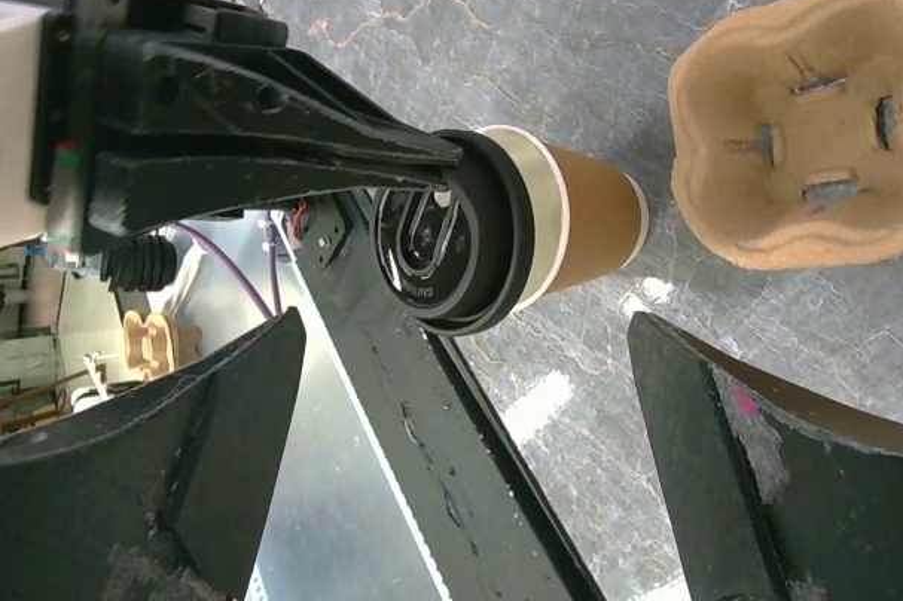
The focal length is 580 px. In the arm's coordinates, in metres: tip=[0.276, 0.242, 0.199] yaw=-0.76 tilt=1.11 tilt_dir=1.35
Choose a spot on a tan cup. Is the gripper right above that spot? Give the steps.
Tan cup: pixel (589, 207)
Spot straight below the gripper: (744, 290)
Gap right in the picture ~ -0.041 m
Gap up in the picture ~ 0.039 m
Picture right, in the arm's axes = (cos(yaw), sin(yaw)) = (cos(-0.76), sin(-0.76)) = (0.725, -0.689)
Picture up, in the arm's axes = (-sin(yaw), cos(yaw)) = (0.689, 0.725)
Move = gap right * picture right + gap up * picture up = -0.041 * (0.725, -0.689) + 0.039 * (0.689, 0.725) = (-0.003, 0.057) m
Goal = tip + move = (0.276, 0.242) + (-0.003, 0.057) = (0.273, 0.299) m
Length of the move = sqrt((-0.003)**2 + 0.057**2) = 0.057 m
Lined up (within 0.02 m)? 0.057 >= 0.02, so no
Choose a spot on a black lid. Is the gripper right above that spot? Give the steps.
Black lid: pixel (454, 247)
Spot straight below the gripper: (744, 290)
Gap right in the picture ~ -0.061 m
Gap up in the picture ~ 0.021 m
Picture right, in the arm's axes = (cos(yaw), sin(yaw)) = (cos(-0.76), sin(-0.76)) = (0.725, -0.689)
Picture up, in the arm's axes = (-sin(yaw), cos(yaw)) = (0.689, 0.725)
Move = gap right * picture right + gap up * picture up = -0.061 * (0.725, -0.689) + 0.021 * (0.689, 0.725) = (-0.030, 0.057) m
Goal = tip + move = (0.276, 0.242) + (-0.030, 0.057) = (0.246, 0.299) m
Length of the move = sqrt((-0.030)**2 + 0.057**2) = 0.064 m
Lined up (within 0.02 m)? 0.064 >= 0.02, so no
